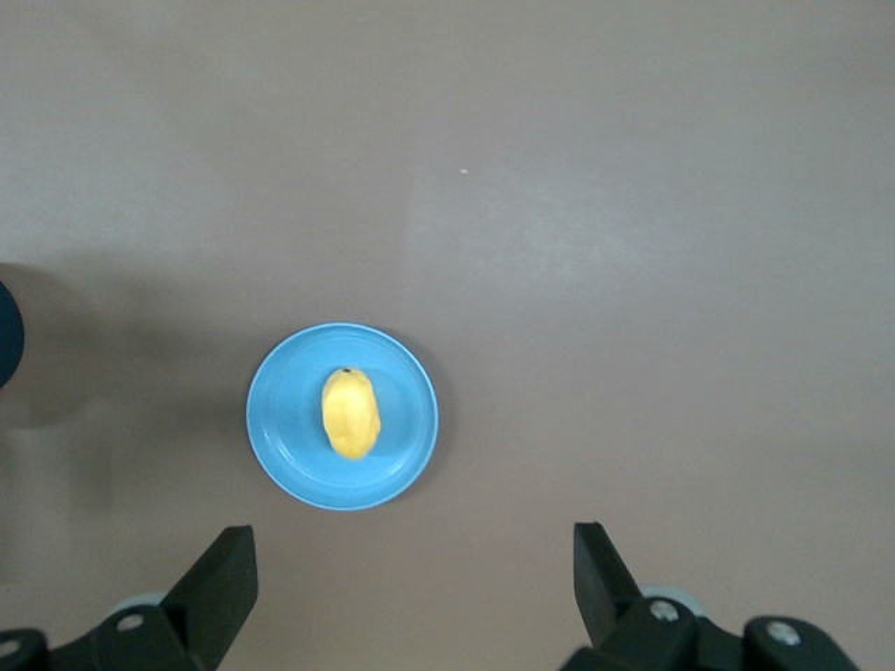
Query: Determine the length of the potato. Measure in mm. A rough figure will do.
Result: 91
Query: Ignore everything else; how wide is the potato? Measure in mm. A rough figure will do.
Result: 55
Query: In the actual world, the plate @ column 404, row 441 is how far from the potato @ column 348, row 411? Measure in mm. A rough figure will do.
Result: 86
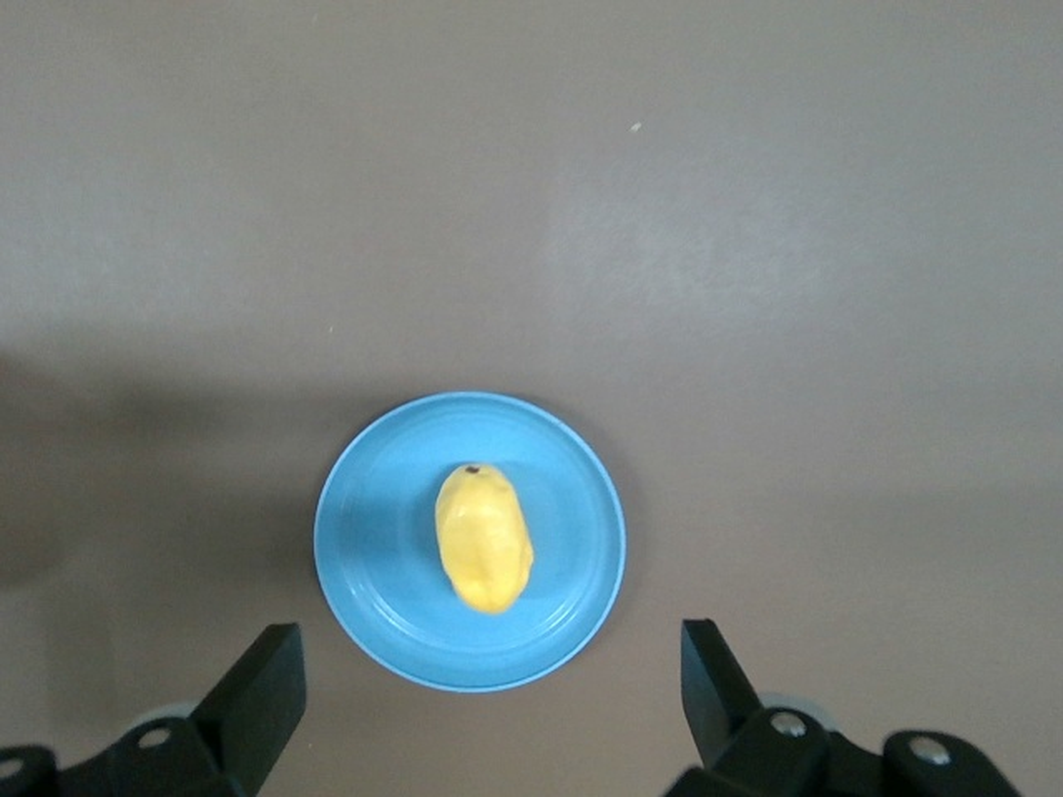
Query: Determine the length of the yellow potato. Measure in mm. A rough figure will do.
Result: 86
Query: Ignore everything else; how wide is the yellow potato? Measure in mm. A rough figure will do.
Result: 51
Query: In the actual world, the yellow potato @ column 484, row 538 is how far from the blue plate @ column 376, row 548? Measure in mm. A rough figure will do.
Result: 99
